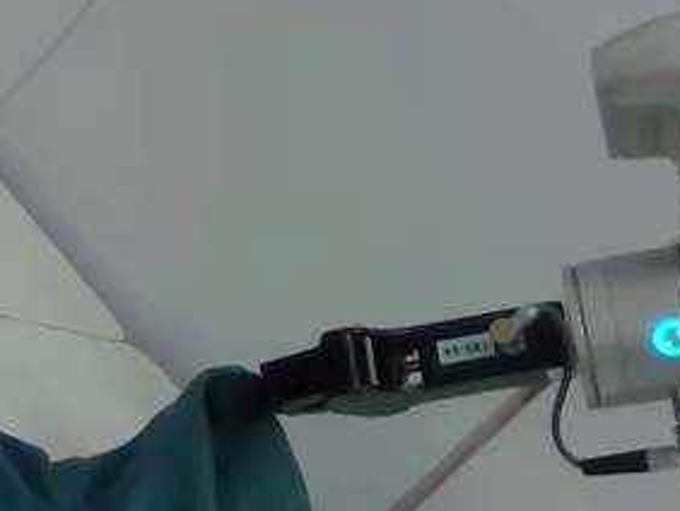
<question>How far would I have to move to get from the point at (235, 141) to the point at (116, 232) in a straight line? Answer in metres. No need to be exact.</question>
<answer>0.10</answer>
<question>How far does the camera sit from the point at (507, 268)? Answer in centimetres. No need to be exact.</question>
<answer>85</answer>
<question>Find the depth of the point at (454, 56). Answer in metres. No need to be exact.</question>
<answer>0.87</answer>
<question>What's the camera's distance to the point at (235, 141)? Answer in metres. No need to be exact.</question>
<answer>0.91</answer>
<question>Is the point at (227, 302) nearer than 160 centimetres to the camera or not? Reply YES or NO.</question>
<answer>YES</answer>
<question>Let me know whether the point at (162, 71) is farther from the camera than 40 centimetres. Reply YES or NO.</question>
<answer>YES</answer>
